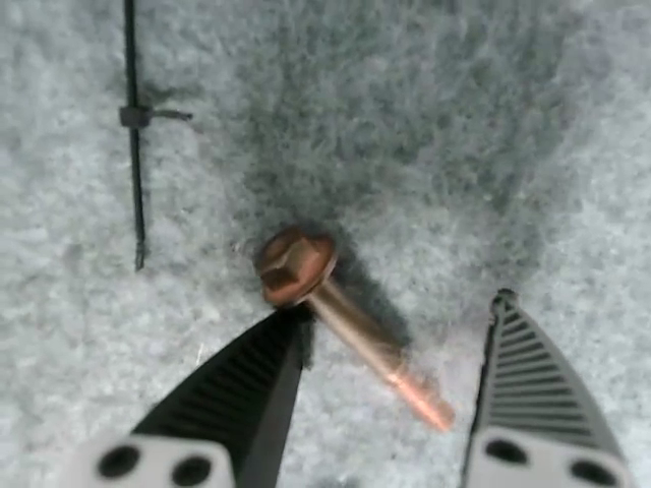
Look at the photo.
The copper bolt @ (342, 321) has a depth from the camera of 0.121 m.
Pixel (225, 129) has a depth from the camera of 0.106 m.
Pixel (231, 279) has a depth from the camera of 0.119 m.
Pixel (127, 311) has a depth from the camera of 0.119 m.
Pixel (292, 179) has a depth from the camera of 0.112 m.
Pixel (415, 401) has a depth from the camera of 0.134 m.
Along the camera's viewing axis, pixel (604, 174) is 0.122 m out.
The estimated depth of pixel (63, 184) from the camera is 0.106 m.
